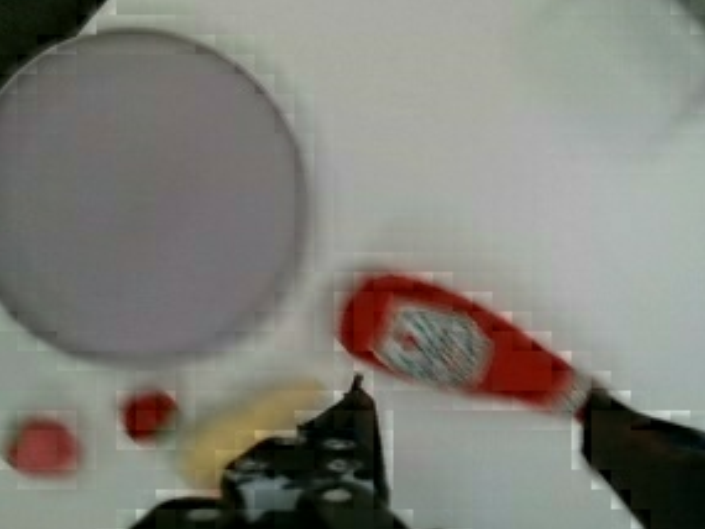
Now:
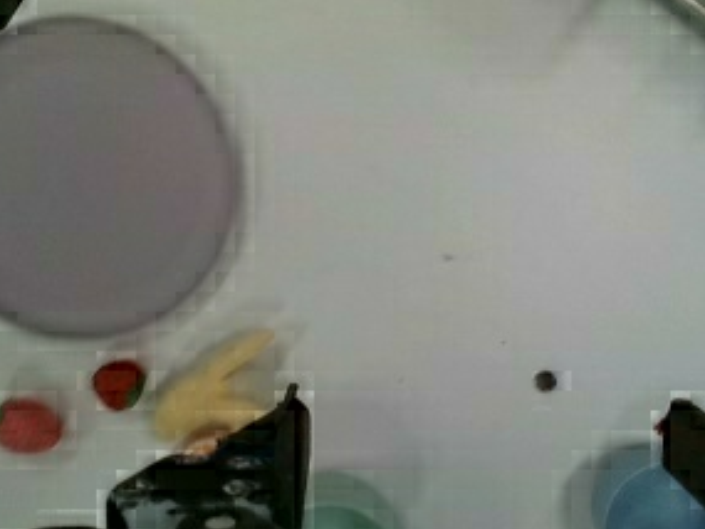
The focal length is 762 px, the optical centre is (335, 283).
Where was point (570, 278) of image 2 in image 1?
[497, 204]
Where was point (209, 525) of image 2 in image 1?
on the gripper
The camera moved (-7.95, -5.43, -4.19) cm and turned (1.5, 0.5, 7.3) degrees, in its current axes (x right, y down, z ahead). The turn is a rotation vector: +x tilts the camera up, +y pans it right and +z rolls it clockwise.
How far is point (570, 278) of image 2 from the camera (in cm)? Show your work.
Same point in image 1: (497, 204)
Lens distortion: small
Corrected for the turn = (497, 204) rotated by (-1.5, -0.5, -7.3) degrees = (480, 205)
Disparity in x = 480 - 570 = -90 px
Pixels from centre = 480 - 335 = 145 px
Depth = (focal length * move right - pixels from centre * move ahead) / disparity = (762 * (-7.95) - 145 * (-4.19)) / (-90) = (-6057.9 - (-607.55)) / (-90) = -5450.35 / (-90) = 60.6 cm
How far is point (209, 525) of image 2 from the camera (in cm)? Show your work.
Same point in image 1: it moves with the camera, so can't triangulate
Depth ≈ 10.1 cm
